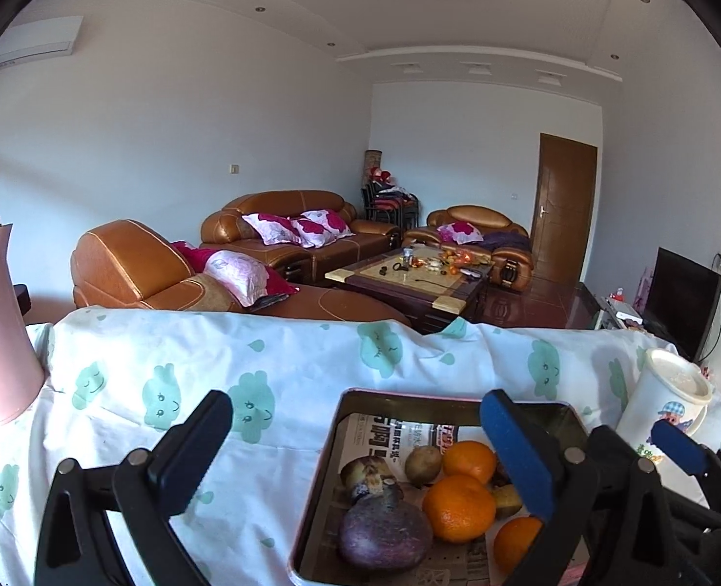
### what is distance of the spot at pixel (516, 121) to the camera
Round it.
330 cm

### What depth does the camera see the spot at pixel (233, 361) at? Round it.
24 cm

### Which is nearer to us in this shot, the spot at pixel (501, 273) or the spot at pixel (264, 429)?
the spot at pixel (264, 429)

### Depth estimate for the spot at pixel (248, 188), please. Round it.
270 cm

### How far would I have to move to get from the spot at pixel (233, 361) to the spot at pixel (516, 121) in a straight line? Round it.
458 cm

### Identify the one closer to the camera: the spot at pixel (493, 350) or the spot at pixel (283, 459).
the spot at pixel (283, 459)

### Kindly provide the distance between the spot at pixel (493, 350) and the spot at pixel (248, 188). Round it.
294 cm

